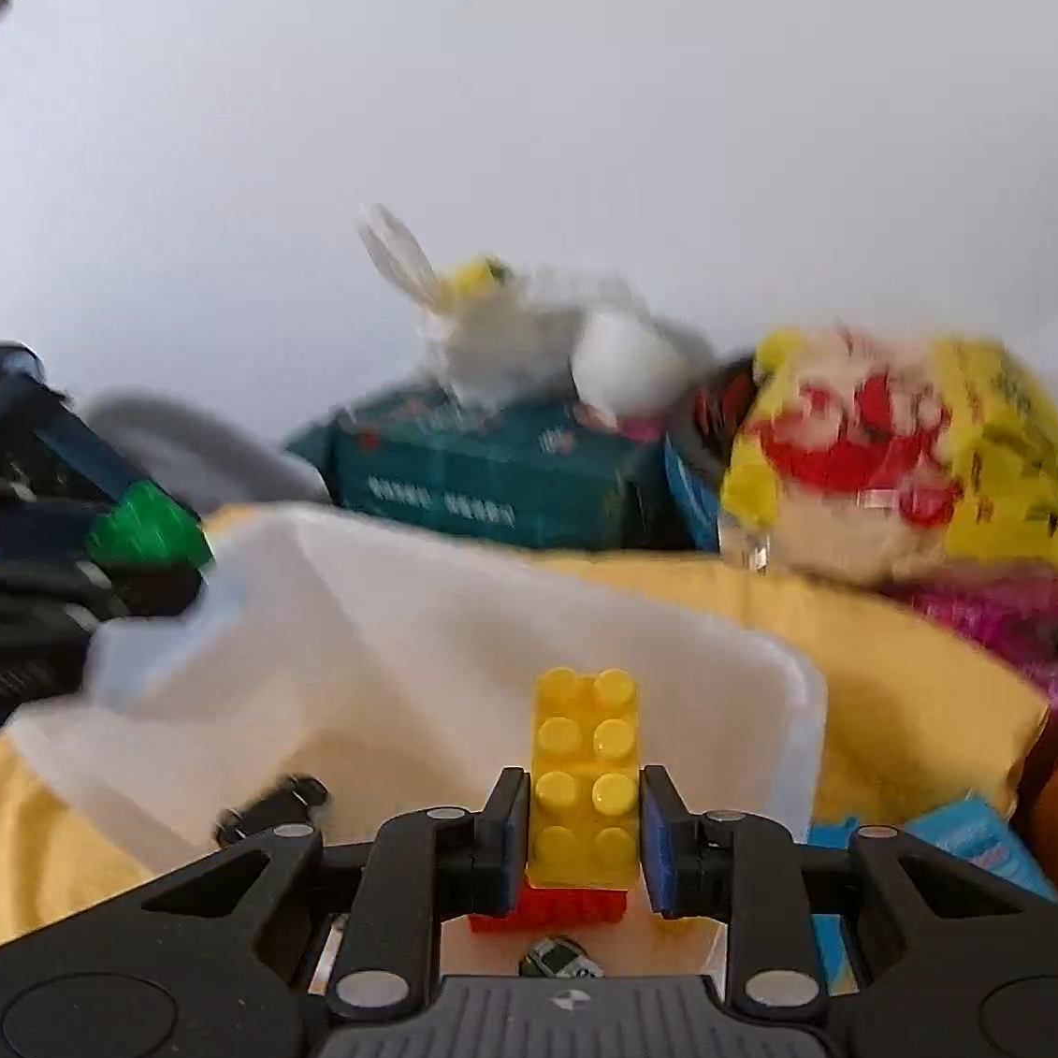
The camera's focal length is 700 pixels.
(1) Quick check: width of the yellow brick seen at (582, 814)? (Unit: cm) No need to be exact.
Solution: 2 centimeters
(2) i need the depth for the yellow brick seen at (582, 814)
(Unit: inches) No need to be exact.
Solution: 5 inches
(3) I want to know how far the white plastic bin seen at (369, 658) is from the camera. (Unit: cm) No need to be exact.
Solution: 35 centimeters
